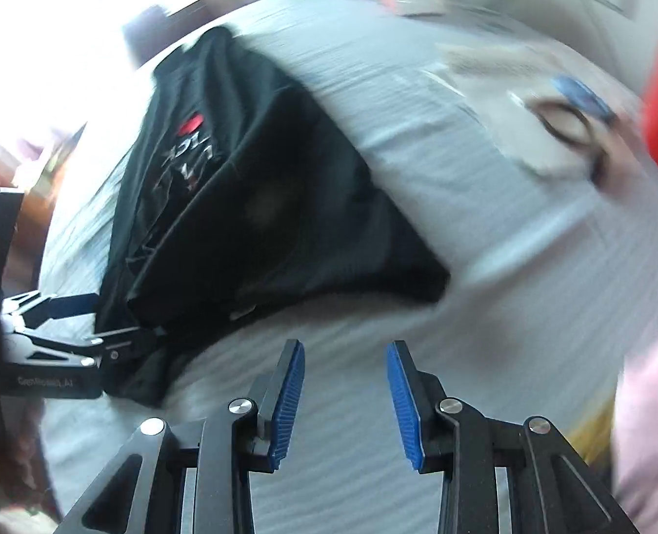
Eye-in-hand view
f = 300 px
Input: Need depth of the surface at <599, 216> from the camera.
Output: From the viewpoint of this photo, the surface at <599, 216> is 14.4 cm away.
Input: Using depth, how far is the surface at <153, 132> from the surface at <360, 252>?
Output: The vector from the surface at <153, 132> to the surface at <360, 252> has a length of 34.6 cm.
Input: Estimate depth: the surface at <395, 525>.
Output: From the viewpoint of this photo, the surface at <395, 525> is 10.6 cm away.
Input: Please identify which of the surface at <153, 132> and the surface at <569, 241> is nearest the camera.
Output: Between the surface at <153, 132> and the surface at <569, 241>, the lens is nearest to the surface at <569, 241>.
Input: Find the depth of the surface at <525, 71>.
Output: The surface at <525, 71> appears at a camera distance of 21.8 cm.
